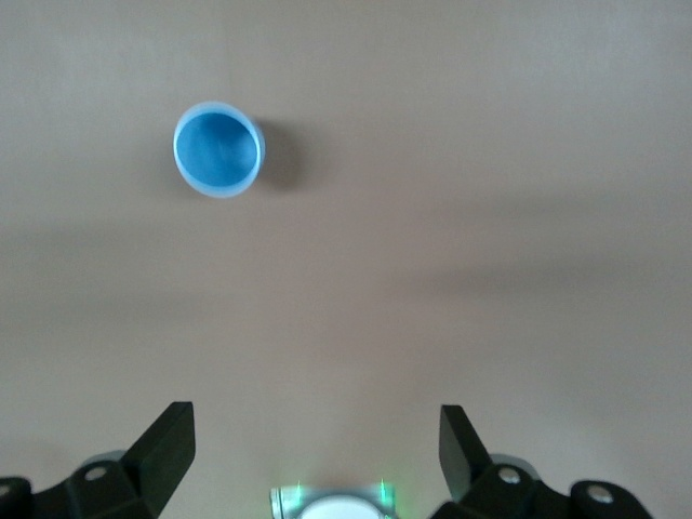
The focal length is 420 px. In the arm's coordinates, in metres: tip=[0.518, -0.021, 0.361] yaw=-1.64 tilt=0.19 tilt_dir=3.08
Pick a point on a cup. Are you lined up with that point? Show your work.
Cup: at (217, 148)
Where the gripper would land: (335, 220)
Error right in the picture: about -0.131 m
Error up in the picture: about 0.086 m
Picture right, in the arm's axes = (cos(yaw), sin(yaw)) = (cos(-1.64), sin(-1.64)) = (-0.069, -0.998)
Picture up, in the arm's axes = (-sin(yaw), cos(yaw)) = (0.998, -0.069)
Move = error right * picture right + error up * picture up = -0.131 * (-0.069, -0.998) + 0.086 * (0.998, -0.069) = (0.095, 0.125) m
New position = tip + move = (0.518, -0.021) + (0.095, 0.125) = (0.613, 0.104) m
Length of the move = sqrt(0.095^2 + 0.125^2) = 0.157 m
Lined up (within 0.02 m)? 0.157 >= 0.02, so no
